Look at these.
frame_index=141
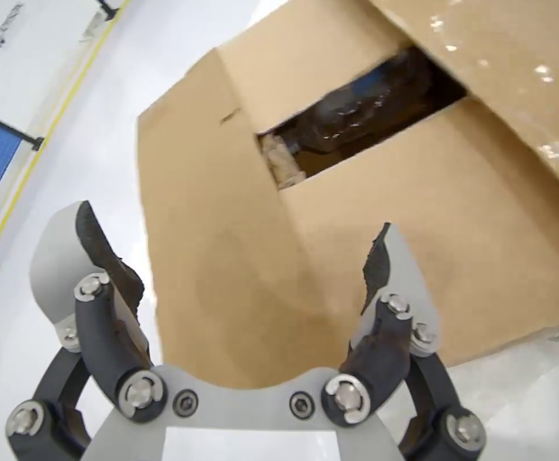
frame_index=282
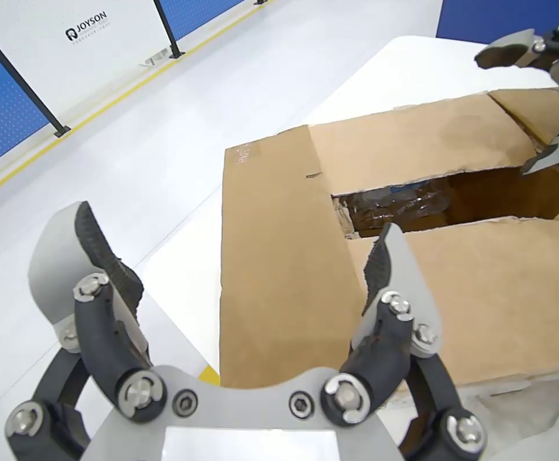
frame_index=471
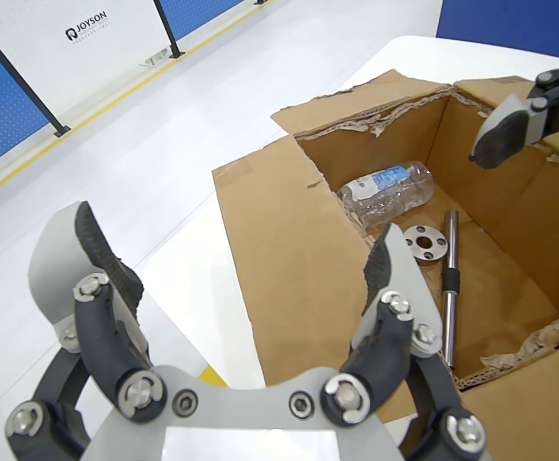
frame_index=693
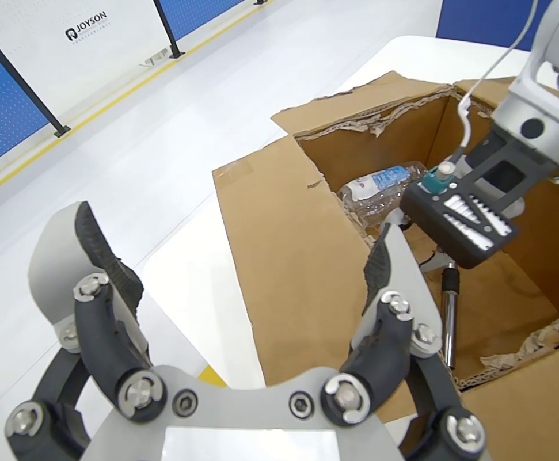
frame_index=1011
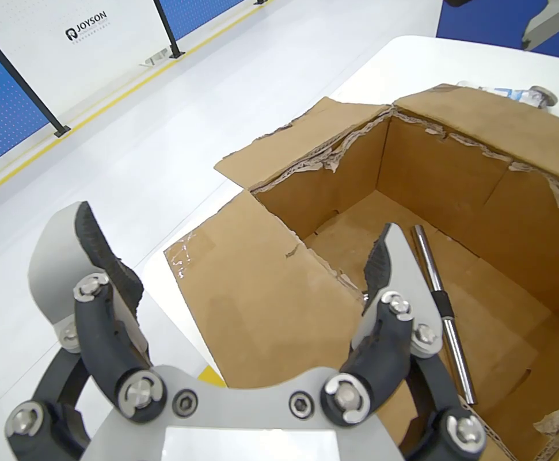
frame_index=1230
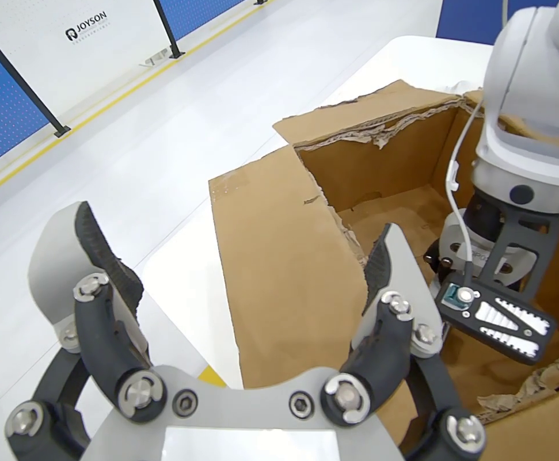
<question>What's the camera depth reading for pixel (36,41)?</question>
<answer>163.4 cm.</answer>
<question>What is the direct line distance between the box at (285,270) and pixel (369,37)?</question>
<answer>252.8 cm.</answer>
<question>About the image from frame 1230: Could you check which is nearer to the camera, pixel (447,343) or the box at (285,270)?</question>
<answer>The box at (285,270).</answer>
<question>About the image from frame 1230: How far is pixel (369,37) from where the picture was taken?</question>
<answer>212.5 cm.</answer>
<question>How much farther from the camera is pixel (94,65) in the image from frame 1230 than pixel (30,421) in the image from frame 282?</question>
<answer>195.6 cm.</answer>
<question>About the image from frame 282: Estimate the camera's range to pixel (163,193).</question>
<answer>147.5 cm.</answer>
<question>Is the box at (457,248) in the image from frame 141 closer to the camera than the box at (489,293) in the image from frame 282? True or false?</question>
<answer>True.</answer>
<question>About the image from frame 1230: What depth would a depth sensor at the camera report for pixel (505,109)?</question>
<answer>21.0 cm.</answer>
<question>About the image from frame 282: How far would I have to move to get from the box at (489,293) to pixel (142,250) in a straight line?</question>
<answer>133.5 cm.</answer>
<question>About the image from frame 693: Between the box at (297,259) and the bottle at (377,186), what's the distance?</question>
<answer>23.6 cm.</answer>
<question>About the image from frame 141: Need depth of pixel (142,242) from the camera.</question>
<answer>127.3 cm.</answer>
